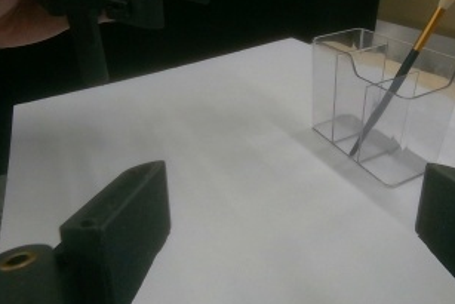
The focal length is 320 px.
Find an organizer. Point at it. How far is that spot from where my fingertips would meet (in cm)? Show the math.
Where the fingertips would meet: at (288, 175), depth: about 11.2 cm
Organizer: at (354, 95), depth: about 27.8 cm
Forward = object depth - fingertip depth = 27.8 - 11.2 = 16.6 cm
Right of the fingertips: about 7.0 cm
Down from the fingertips: about -5.9 cm
Distance = sqrt(forward^2 + right^2 + down^2) = sqrt(16.6^2 + 7.0^2 + (-5.9)^2) = 19.0 cm
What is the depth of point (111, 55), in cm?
93.4
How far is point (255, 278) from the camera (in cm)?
21.7
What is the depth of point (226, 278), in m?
0.219
